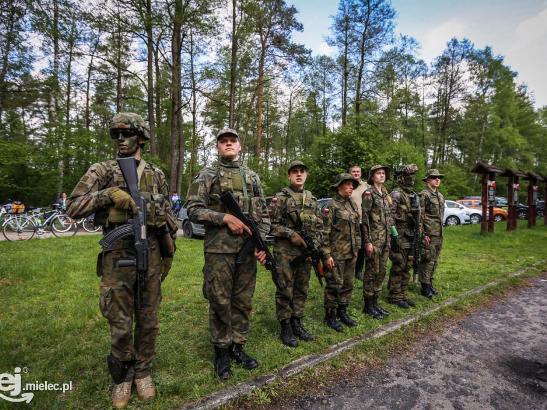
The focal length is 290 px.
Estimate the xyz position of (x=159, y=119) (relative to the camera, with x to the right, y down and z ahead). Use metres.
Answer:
(-7.82, -5.87, 19.62)

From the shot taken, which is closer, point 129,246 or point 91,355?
point 129,246

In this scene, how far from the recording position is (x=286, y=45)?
1621 centimetres

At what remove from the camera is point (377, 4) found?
16726 millimetres

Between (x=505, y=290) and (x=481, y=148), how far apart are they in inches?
1055

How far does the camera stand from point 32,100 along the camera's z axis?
23.9 ft

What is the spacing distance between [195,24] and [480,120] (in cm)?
2626

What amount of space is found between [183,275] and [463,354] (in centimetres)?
482

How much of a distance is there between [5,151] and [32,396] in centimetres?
1565

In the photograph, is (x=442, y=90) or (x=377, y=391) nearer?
(x=377, y=391)

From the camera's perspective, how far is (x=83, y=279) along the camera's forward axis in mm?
5310

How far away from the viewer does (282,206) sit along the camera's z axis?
11.2 ft

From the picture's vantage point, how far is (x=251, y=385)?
245 centimetres

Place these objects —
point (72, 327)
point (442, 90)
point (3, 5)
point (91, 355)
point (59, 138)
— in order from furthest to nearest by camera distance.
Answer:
point (442, 90), point (59, 138), point (3, 5), point (72, 327), point (91, 355)

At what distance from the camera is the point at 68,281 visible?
17.1 ft

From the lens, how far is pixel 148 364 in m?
2.41

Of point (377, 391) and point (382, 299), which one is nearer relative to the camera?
point (377, 391)

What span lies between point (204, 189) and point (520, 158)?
33.5 m

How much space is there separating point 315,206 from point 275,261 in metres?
0.81

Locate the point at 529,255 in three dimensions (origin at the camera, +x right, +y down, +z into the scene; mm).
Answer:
(7239, 1436, 7982)

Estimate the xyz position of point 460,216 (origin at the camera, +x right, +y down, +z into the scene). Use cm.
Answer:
(1067, 63, 1612)

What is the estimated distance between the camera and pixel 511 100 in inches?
1018

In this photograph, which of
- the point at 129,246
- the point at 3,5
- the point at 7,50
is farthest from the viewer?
the point at 7,50
